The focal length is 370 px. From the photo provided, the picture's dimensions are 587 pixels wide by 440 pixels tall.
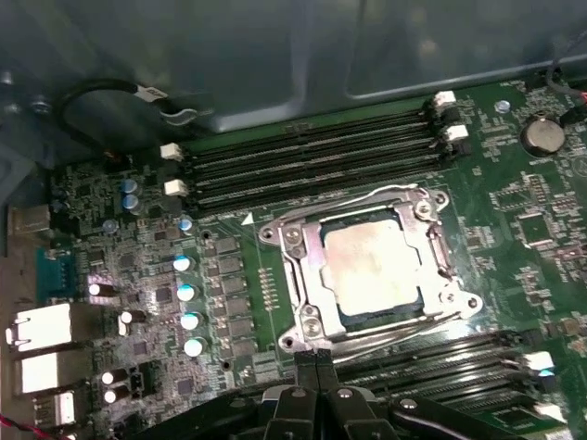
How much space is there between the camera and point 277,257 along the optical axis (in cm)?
19.1

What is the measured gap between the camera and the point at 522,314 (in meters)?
0.183

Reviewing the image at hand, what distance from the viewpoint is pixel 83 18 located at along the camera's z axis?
0.409 feet

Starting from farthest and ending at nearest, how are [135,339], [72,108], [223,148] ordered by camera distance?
1. [223,148]
2. [135,339]
3. [72,108]

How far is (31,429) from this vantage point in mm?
146

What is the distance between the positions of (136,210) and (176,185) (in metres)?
0.033

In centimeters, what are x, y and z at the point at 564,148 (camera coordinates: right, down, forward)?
(15.2, -4.0, 20.6)

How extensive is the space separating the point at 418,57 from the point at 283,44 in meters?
0.072

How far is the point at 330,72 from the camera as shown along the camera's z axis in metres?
0.180

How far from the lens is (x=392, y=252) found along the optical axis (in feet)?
0.601

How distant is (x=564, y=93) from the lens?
19.8 centimetres

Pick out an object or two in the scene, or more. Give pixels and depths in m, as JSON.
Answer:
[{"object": "green motherboard", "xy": [516, 221], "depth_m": 0.195}, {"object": "cpu", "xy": [372, 262], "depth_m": 0.182}]

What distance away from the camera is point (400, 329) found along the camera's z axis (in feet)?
0.590

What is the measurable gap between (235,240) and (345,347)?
7.7 centimetres

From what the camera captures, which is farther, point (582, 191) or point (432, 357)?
point (582, 191)

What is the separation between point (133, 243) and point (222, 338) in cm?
6.9

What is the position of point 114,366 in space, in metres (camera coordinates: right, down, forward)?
(-0.088, 0.072, 0.178)

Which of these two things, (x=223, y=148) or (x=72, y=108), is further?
(x=223, y=148)
